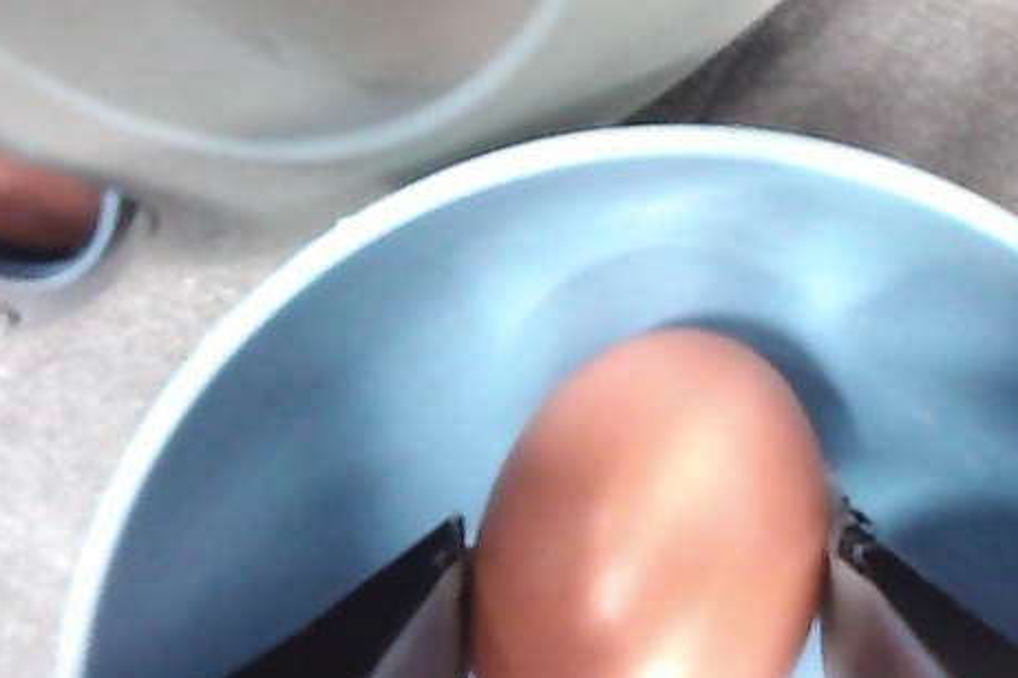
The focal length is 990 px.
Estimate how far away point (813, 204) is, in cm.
10.0
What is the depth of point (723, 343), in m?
0.125
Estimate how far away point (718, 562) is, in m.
0.109
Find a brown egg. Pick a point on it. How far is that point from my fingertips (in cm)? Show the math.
Where the fingertips would meet: at (645, 542), depth: about 13.4 cm
Brown egg: at (652, 553), depth: about 10.8 cm
Forward = object depth - fingertip depth = 10.8 - 13.4 = -2.6 cm
Right of the fingertips: about 0.1 cm
Down from the fingertips: about -0.4 cm
Total distance = sqrt(forward^2 + right^2 + down^2) = sqrt((-2.6)^2 + 0.1^2 + (-0.4)^2) = 2.6 cm
